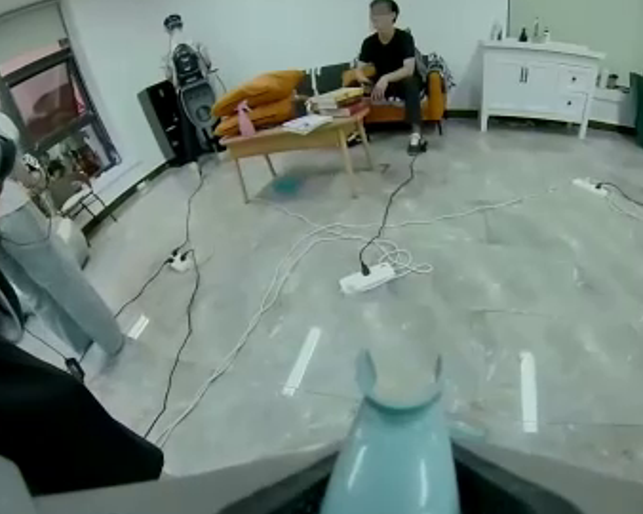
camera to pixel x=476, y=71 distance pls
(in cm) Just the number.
218.2
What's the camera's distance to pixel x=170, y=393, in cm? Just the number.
102.9
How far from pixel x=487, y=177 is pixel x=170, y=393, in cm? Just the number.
193.8
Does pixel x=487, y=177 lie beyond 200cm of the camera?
No.
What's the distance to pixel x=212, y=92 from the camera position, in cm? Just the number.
268.1
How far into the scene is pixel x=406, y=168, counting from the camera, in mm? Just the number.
1883
